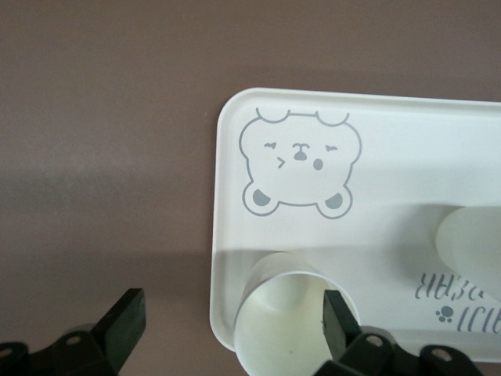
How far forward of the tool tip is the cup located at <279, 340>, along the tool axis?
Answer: Looks like 6.0 centimeters.
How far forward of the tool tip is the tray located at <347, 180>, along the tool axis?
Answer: Looks like 10.1 centimeters.
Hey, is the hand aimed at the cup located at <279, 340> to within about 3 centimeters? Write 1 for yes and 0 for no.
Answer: 0
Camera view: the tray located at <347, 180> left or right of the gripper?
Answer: Right, no doubt.
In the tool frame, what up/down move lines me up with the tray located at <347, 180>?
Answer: You'd move 6.3 centimeters up.
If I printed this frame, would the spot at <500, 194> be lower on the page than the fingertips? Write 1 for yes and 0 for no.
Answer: 0.
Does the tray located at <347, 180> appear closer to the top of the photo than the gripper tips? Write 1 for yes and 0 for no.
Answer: 1.
